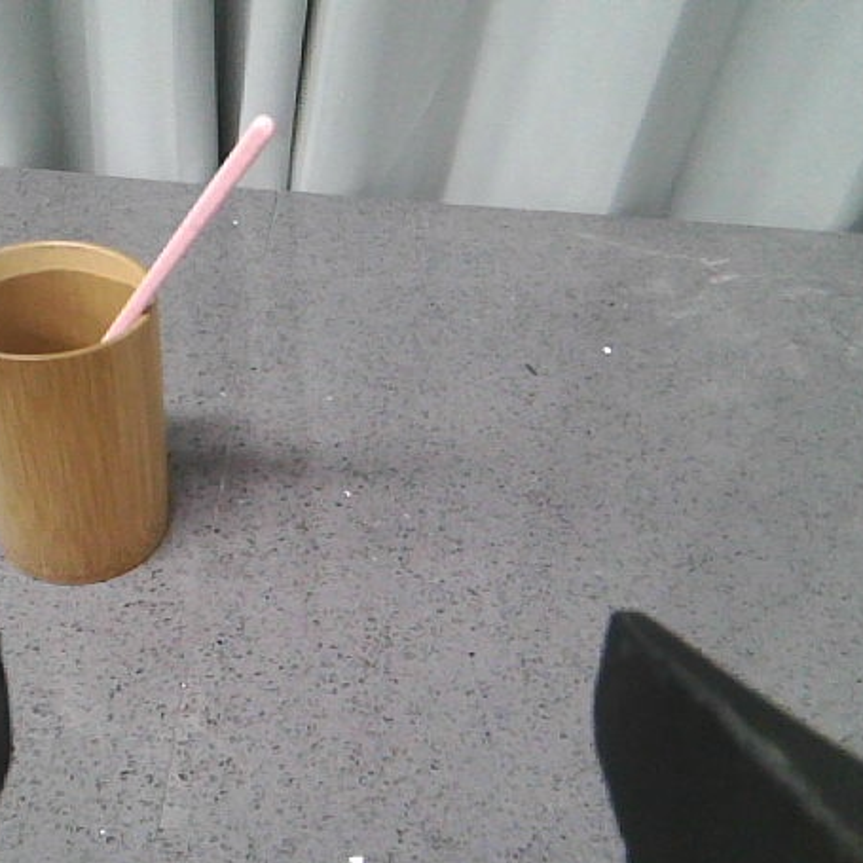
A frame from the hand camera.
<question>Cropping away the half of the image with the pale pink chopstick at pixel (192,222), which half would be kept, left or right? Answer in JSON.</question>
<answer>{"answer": "right"}</answer>
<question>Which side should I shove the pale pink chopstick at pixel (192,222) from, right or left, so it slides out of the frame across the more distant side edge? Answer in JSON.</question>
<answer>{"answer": "left"}</answer>
